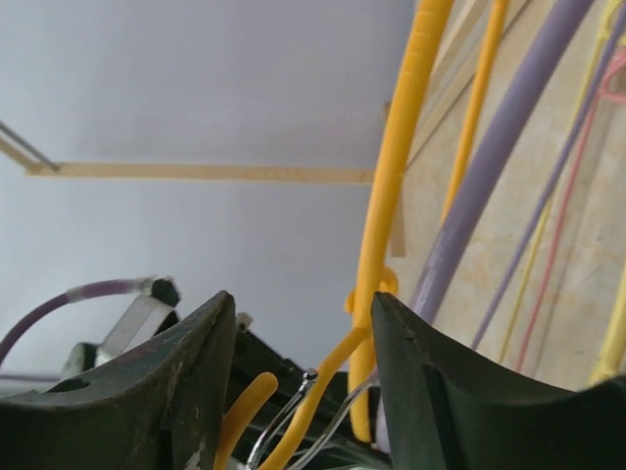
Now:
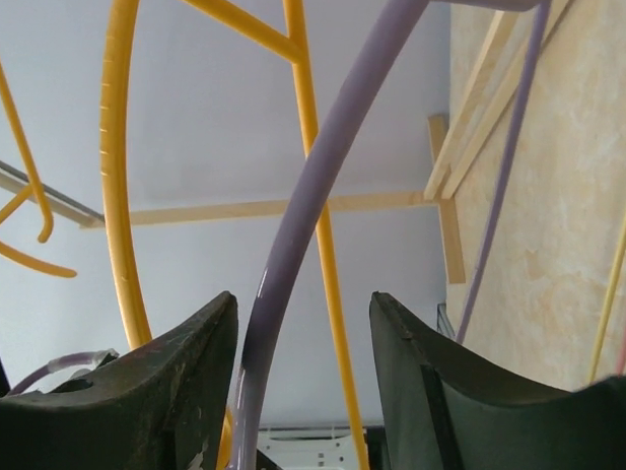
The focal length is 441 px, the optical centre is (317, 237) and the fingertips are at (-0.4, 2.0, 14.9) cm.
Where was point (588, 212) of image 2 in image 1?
[522, 183]
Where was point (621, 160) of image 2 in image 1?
[553, 138]
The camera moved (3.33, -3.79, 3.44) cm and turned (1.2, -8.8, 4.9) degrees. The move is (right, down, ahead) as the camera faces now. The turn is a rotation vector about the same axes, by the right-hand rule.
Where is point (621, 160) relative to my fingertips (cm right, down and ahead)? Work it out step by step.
Same point in image 1: (553, 138)
Lens distortion: small
Corrected for the turn = (553, 138) rotated by (-1.2, 8.8, -4.9) degrees = (637, 113)
Parallax in y = 113 - 160 = -47 px
Pixels from centre = 113 - 237 = -124 px
Depth = (focal length × move down - pixels from centre × move ahead) / parallax = (441 × (-3.79) - (-124) × 3.44) / (-47) = (-1671.39 - (-426.56)) / (-47) = -1244.83 / (-47) = 26.5 cm
Right of the camera ≈ 18.6 cm
Down from the camera ≈ -4.7 cm
From the fingertips = (right, down, depth) - fingertips = (18.6, -4.7, 26.5) - (-0.4, 2.0, 14.9) = (19.0, -6.7, 11.6) cm
Between the fingers? no
